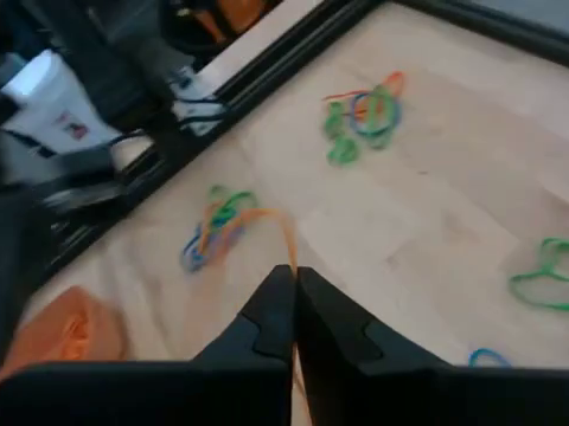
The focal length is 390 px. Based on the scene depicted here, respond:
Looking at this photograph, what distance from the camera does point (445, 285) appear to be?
1.084 feet

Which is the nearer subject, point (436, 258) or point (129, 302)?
point (436, 258)

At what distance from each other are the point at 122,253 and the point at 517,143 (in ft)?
1.60

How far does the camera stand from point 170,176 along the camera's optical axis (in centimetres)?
56.3

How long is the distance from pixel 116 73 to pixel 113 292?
11.01 inches

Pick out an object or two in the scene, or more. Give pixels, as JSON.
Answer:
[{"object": "thin orange rubber band", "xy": [291, 244]}]

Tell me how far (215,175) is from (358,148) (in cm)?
19.9

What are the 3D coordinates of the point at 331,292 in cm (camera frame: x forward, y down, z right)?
(8.8, 1.8, 1.0)

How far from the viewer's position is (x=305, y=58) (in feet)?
1.83

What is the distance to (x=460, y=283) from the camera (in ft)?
1.07

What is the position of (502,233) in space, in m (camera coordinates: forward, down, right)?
(0.332, 0.018, 0.182)

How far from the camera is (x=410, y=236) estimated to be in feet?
1.20

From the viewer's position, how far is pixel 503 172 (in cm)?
35.8

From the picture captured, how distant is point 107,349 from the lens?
0.41m

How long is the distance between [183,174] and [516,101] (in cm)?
41.5

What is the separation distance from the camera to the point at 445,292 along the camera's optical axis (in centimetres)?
32.8

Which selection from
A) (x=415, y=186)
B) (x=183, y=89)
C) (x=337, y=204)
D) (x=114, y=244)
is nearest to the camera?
(x=415, y=186)

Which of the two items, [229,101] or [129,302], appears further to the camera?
[229,101]
